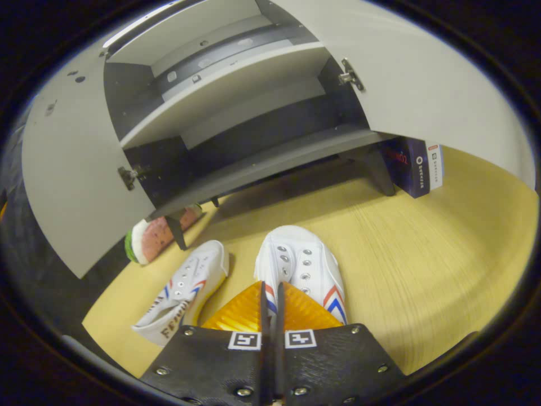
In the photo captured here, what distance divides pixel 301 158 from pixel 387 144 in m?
0.166

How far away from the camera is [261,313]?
91 mm

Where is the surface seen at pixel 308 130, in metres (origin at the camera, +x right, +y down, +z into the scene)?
(0.109, -0.237, 0.473)

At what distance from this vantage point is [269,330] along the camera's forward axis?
0.074 m

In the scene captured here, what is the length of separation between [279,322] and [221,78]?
1.132 ft

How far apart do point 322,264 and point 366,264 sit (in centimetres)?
6.1

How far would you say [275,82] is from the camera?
34.6 centimetres

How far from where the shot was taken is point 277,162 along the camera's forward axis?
269 millimetres

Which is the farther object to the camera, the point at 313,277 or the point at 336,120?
the point at 336,120

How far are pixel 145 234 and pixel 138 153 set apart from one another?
0.238 m

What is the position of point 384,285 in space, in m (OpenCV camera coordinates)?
(0.113, 0.092, 0.135)

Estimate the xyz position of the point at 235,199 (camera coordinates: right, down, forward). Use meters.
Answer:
(-0.112, -0.011, 0.567)

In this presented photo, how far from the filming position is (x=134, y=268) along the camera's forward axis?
391 millimetres

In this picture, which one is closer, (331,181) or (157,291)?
(157,291)

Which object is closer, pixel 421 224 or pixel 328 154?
pixel 421 224

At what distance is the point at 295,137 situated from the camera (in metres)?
0.488

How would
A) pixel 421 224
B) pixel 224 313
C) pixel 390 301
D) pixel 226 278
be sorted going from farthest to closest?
pixel 226 278 > pixel 421 224 > pixel 390 301 > pixel 224 313

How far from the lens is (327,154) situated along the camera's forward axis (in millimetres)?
244

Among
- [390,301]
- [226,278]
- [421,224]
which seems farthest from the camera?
[226,278]

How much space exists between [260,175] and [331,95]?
334mm

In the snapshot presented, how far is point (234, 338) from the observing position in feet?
0.193

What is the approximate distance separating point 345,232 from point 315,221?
0.065m

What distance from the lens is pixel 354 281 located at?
0.517ft
